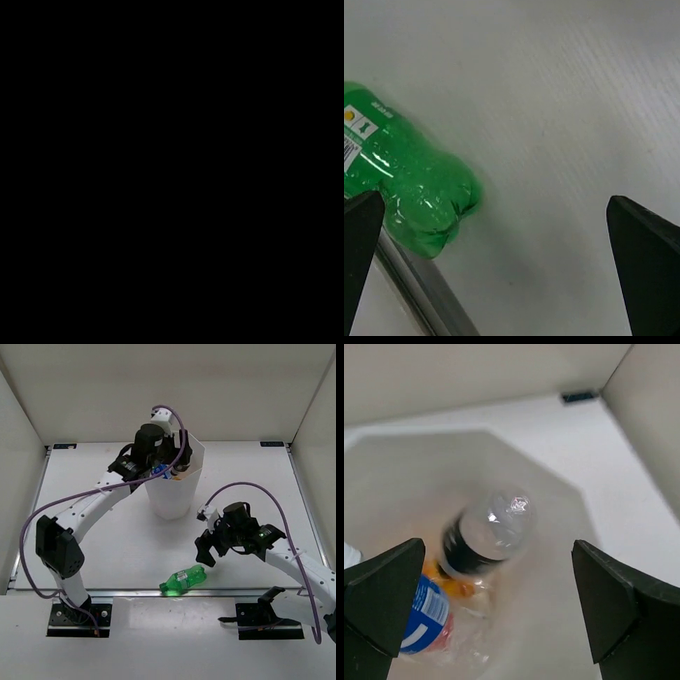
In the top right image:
forward reach from the gripper tips to the green bottle near <379, 161> (millimetres) = 50
range to the metal rail near <408, 282> from gripper tips (millimetres) = 160
end effector lateral offset to the green bottle near <379, 161> (millimetres; count right as positive) = -66
